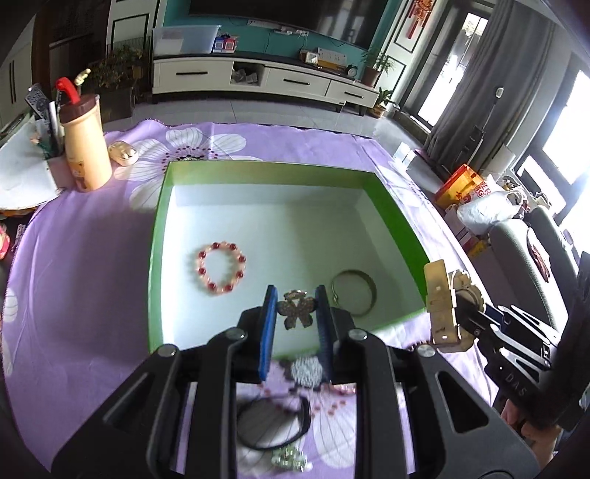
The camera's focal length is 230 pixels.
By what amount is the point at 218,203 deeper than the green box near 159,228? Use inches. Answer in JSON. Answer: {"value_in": 4.3}
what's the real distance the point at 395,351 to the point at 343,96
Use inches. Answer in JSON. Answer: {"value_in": 89.1}
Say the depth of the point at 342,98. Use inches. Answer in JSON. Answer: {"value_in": 72.9}
